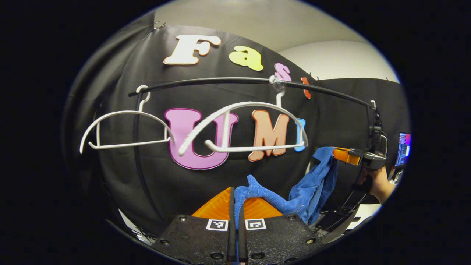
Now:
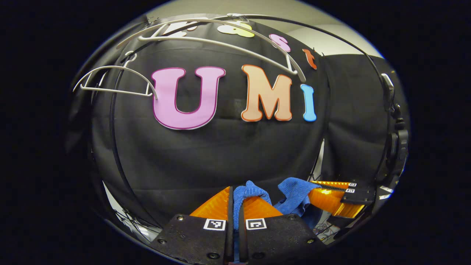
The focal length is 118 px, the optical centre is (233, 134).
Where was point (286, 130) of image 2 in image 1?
[281, 161]
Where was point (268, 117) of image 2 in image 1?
[268, 154]
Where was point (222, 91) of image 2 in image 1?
[234, 136]
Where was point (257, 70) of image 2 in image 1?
[264, 114]
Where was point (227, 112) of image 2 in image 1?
[236, 154]
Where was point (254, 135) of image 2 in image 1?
[257, 169]
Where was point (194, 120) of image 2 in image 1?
[209, 162]
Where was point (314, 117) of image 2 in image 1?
[303, 148]
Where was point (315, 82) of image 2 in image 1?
[307, 111]
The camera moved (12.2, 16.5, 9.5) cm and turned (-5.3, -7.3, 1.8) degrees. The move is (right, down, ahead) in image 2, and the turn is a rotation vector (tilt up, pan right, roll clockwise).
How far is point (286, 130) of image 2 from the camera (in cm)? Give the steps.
In image 1: (281, 161)
Lens distortion: too large to triangulate
Estimated depth ≈ 61.2 cm
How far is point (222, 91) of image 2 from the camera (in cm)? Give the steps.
In image 1: (234, 136)
Lens distortion: too large to triangulate
Estimated depth ≈ 47.7 cm
